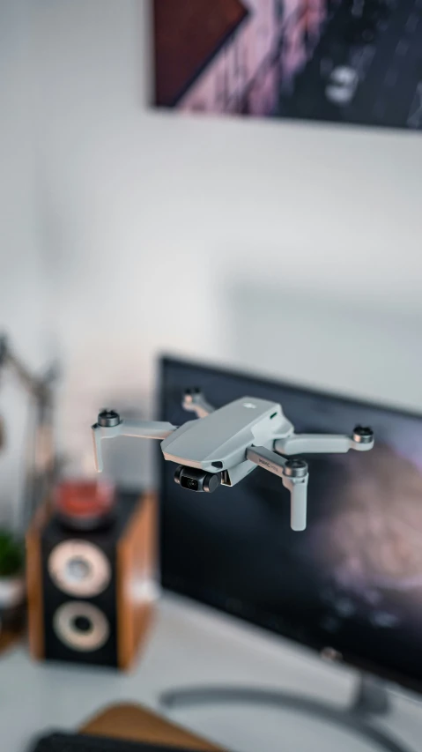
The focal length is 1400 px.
Physically, the drone camera @ (196,480) is about 3.7 cm in length.
The distance from the camera to the drone @ (234,446) is 111.5 cm.
